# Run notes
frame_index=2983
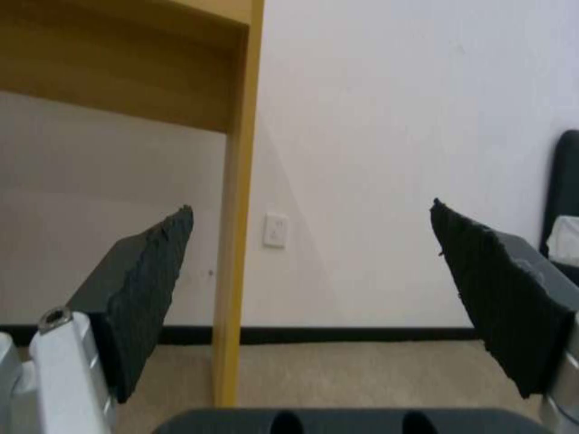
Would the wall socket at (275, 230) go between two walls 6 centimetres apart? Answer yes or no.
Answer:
no
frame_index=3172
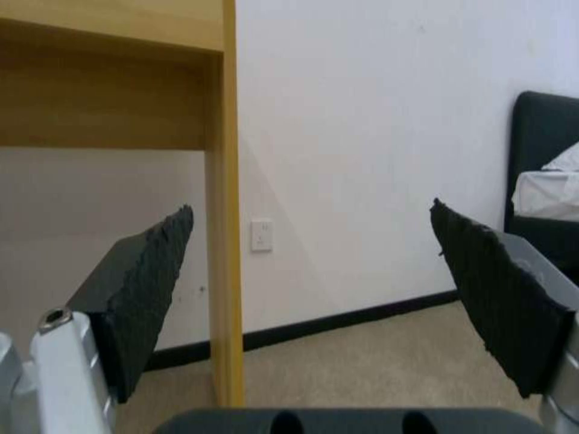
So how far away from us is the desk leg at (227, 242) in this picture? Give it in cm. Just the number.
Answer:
61.4
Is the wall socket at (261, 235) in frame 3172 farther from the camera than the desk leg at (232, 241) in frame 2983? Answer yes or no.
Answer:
yes
